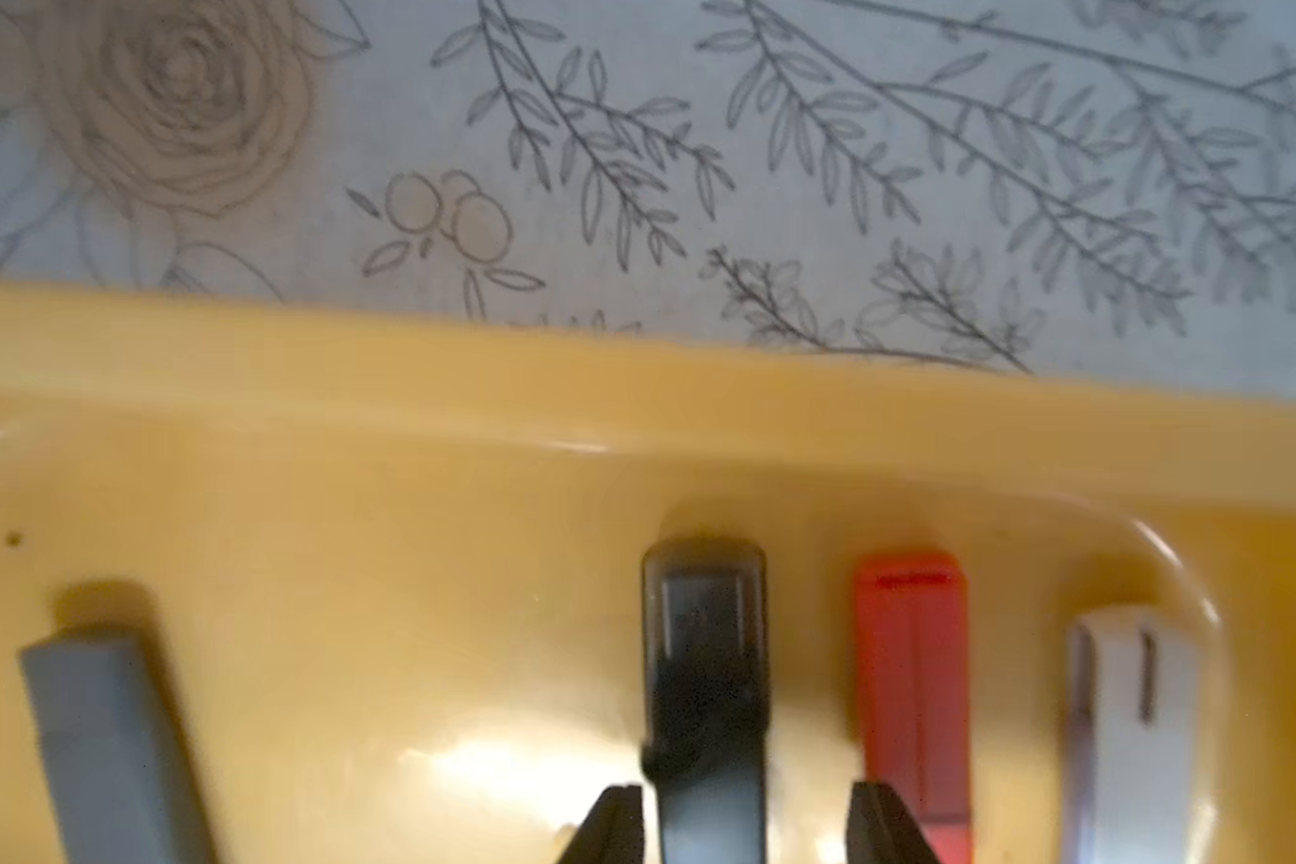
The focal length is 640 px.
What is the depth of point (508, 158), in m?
0.10
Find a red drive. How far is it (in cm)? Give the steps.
Location: (909, 590)
Edges: (863, 730), (968, 727)
Span in the image = sqrt((968 - 863)**2 + (730 - 727)**2) = 105 px
Physical span ~ 1.6 cm
Distance = focal length * physical span / span in the image = 640 * 1.6 / 105 = 9.8 cm
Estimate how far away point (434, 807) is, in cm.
11.1
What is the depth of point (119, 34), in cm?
9.4
